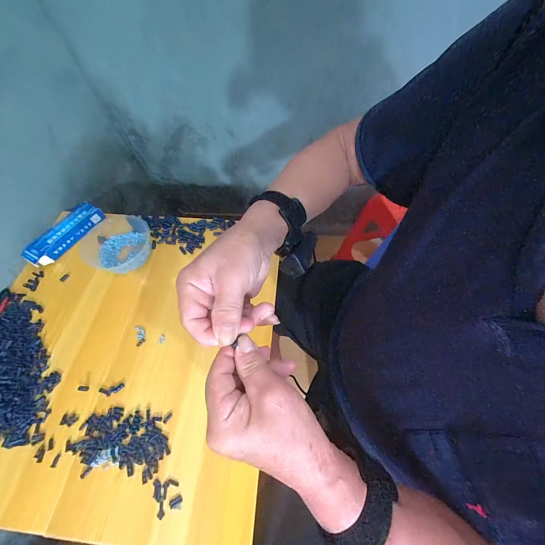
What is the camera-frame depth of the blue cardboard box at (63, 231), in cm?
57.9
